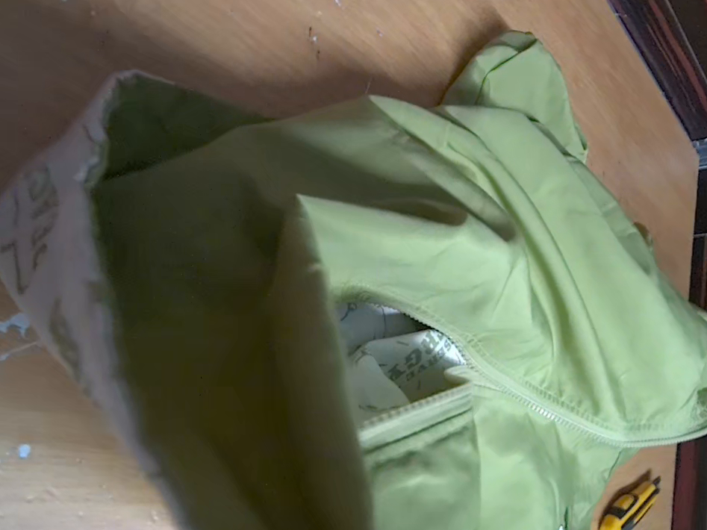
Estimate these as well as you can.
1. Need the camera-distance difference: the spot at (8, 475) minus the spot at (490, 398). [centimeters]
-12.0
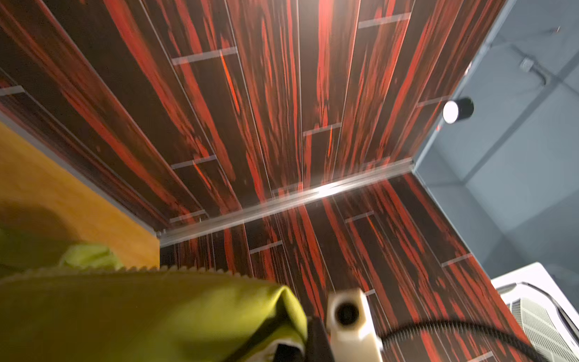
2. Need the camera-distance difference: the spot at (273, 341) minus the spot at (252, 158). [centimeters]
-56.2
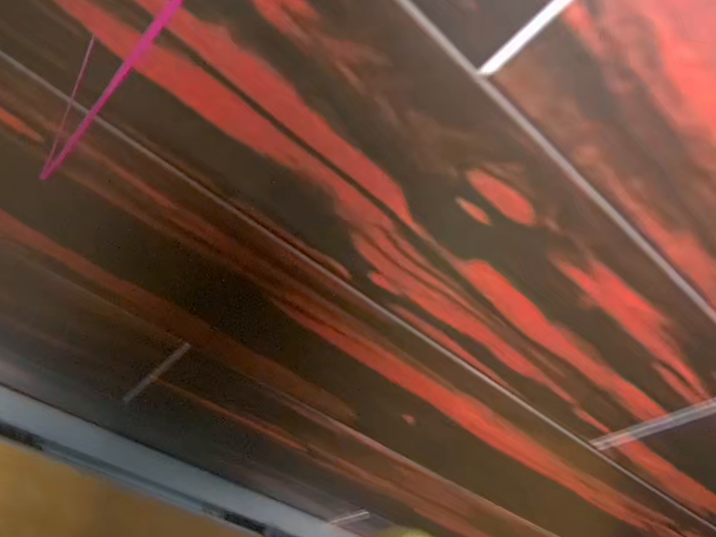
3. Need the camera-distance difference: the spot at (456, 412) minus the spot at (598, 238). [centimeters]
11.4
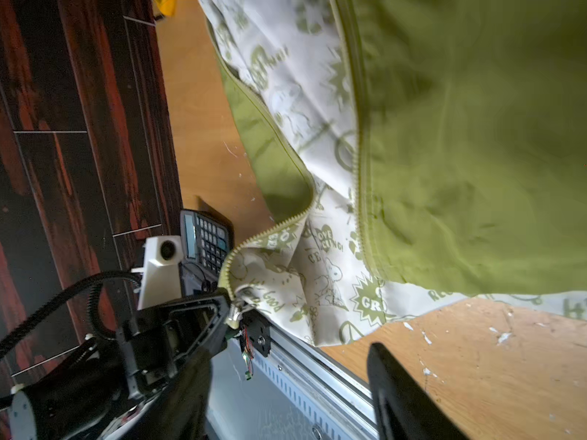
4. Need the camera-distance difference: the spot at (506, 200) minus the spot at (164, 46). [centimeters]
-35.0
